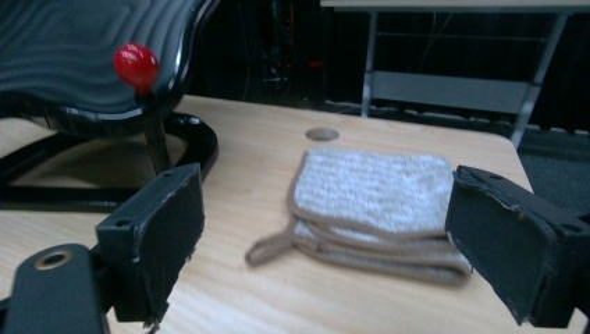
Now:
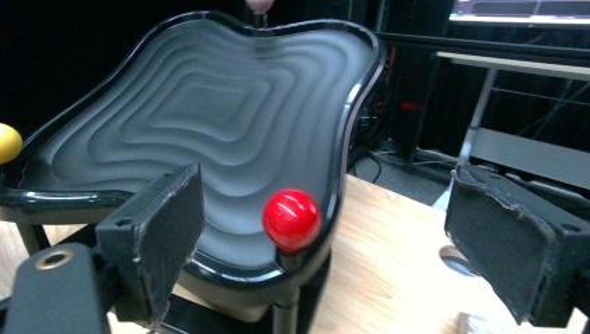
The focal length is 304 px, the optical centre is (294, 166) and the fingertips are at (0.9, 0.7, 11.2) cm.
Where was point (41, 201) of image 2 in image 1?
out of view
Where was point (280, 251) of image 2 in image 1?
[137, 93]
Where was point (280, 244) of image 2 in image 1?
[131, 79]
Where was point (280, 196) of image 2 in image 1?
[127, 49]
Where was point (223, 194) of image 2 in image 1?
[97, 83]
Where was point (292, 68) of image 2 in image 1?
out of view
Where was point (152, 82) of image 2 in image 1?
[21, 15]
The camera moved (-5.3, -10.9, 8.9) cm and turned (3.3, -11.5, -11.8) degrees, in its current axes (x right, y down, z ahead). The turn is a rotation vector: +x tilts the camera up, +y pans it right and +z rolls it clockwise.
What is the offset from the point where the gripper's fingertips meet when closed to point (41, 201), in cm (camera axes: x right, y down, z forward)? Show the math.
Same point in image 1: out of view, so can't triangulate
Depth ≈ 20.3 cm
Right of the camera ≈ -17.1 cm
Down from the camera ≈ 2.3 cm
Offset = (right, down, depth) - fingertips = (-17.1, 2.3, 20.3) - (0.9, 0.7, 11.2) = (-18.0, 1.6, 9.1) cm
Is that point where the fingertips would close? no
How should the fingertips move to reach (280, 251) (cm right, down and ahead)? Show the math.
Same point in image 1: (137, 93)
Lens distortion: small
Without the rotation = (137, 93) rotated by (-3.3, 11.5, 11.8) degrees = (224, 94)
Shift in y = 94 - 251 = -157 px
Pixels from centre = 94 - 166 = -72 px
Depth = (focal length × move down - pixels from centre × move ahead) / shift = (304 × (-10.9) - (-72) × 8.9) / (-157) = (-3313.6 - (-640.8)) / (-157) = -2672.8 / (-157) = 17.0 cm
Right of the camera = (x - centre x) × depth / focal length = (280 - 294) × 17.0 / 304 = -0.8 cm
Down from the camera = (y - centre y) × depth / focal length = (251 - 166) × 17.0 / 304 = 4.8 cm
Offset = (right, down, depth) - fingertips = (-0.8, 4.8, 17.0) - (0.9, 0.7, 11.2) = (-1.7, 4.1, 5.8) cm
Is that point where the fingertips would close? no
